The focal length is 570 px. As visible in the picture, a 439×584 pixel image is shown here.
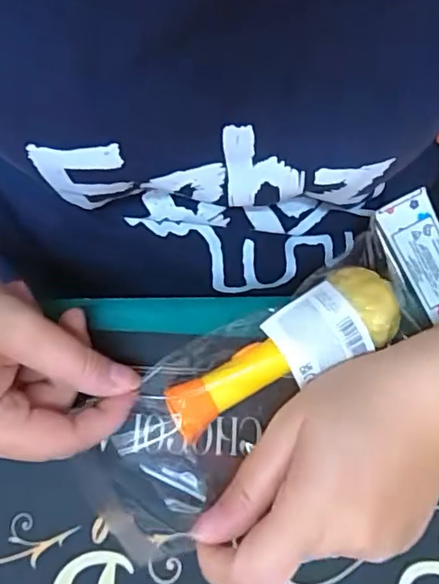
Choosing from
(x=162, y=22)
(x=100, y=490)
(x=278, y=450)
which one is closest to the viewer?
(x=162, y=22)

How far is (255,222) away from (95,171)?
0.103 metres

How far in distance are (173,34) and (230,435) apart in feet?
0.622

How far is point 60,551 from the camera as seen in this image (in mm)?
278

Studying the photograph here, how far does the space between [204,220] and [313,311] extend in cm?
8.7

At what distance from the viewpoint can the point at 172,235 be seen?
1.089 ft

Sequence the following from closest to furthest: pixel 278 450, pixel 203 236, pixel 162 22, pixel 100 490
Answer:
1. pixel 162 22
2. pixel 278 450
3. pixel 100 490
4. pixel 203 236

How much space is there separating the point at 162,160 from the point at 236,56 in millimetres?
55

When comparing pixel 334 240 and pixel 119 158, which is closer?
pixel 119 158

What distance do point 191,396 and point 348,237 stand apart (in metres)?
0.167

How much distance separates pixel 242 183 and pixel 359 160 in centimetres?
5.4

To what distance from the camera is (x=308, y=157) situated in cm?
25.0

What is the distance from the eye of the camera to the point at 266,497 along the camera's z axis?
23.9cm

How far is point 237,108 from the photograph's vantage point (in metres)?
0.238

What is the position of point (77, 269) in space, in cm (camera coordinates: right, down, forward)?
(-9.3, -1.5, 37.7)

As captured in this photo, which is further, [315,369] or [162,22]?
[315,369]

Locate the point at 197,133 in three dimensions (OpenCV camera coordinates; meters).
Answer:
(-0.010, -0.069, 0.245)

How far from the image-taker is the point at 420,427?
23.6cm

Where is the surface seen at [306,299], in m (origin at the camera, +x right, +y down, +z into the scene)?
(0.041, 0.003, 0.267)

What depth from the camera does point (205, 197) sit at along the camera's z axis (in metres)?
0.273

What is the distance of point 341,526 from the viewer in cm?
21.7

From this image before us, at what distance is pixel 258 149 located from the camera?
0.824 ft

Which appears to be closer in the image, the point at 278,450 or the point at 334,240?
the point at 278,450
